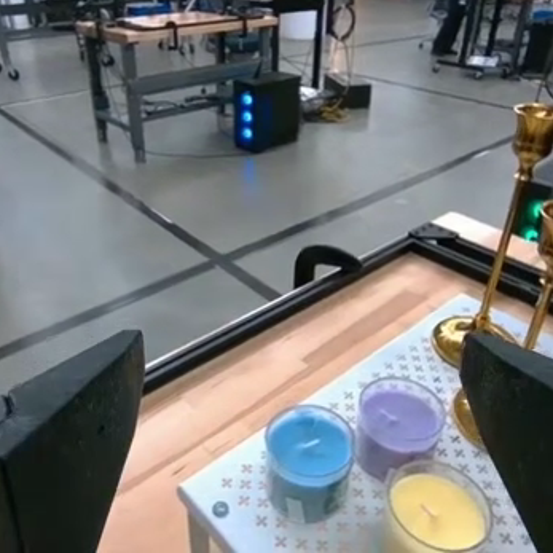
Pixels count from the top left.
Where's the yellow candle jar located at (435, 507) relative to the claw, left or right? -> Right
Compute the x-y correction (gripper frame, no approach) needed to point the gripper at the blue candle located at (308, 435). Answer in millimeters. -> Right: 21 millimeters; down: 137 millimeters
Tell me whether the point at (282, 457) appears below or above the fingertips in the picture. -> Below
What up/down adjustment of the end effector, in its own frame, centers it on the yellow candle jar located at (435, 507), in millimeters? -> Down: 144 millimeters
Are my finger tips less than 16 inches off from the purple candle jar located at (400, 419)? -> Yep
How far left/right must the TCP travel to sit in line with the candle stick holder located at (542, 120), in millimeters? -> Right: 170 millimeters
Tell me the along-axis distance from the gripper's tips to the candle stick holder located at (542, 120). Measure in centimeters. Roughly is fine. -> Approx. 24 centimeters
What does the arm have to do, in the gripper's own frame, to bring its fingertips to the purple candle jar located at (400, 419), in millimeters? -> Right: 77 millimeters; down: 134 millimeters; forward: 163 millimeters
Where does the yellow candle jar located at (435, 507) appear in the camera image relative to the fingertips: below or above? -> Below
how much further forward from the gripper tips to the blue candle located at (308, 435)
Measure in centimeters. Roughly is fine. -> Approx. 15 centimeters
